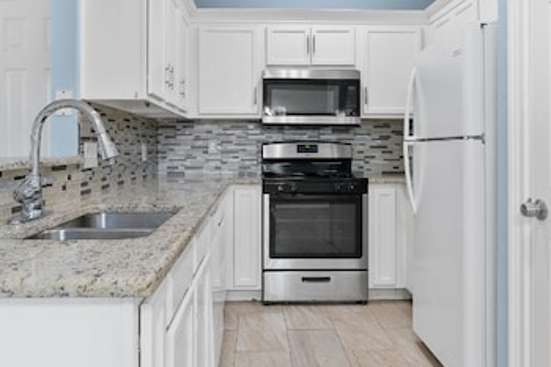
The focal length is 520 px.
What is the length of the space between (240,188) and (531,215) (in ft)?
7.54

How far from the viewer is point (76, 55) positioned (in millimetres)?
2390

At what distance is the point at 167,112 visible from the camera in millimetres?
3281

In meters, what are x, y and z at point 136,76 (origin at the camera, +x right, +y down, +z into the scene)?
(-0.65, -0.51, 2.41)

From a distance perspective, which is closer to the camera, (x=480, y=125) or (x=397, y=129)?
(x=480, y=125)

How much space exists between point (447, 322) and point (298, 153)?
6.59 ft

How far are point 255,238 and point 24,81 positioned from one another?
1823 millimetres

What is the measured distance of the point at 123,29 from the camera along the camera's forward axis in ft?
7.84

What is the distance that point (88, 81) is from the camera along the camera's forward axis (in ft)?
7.91

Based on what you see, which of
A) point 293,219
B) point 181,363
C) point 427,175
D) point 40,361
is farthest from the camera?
point 293,219

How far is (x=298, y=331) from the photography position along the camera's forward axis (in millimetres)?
3209

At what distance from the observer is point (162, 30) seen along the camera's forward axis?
8.79ft

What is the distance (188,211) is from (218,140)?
2393 millimetres

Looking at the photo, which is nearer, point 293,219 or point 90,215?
point 90,215

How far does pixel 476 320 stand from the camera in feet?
7.25

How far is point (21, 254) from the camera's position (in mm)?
1157

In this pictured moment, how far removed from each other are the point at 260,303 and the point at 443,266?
164 centimetres

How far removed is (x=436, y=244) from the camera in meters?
2.57

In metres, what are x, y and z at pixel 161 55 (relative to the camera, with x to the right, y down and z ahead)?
(-0.59, -0.67, 2.66)

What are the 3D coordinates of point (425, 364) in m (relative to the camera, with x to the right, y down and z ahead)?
(0.77, 0.92, 2.70)

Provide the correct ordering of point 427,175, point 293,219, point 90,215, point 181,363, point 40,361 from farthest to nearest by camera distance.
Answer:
point 293,219
point 427,175
point 90,215
point 181,363
point 40,361

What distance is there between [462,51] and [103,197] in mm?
1779

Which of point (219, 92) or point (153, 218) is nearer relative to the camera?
point (153, 218)
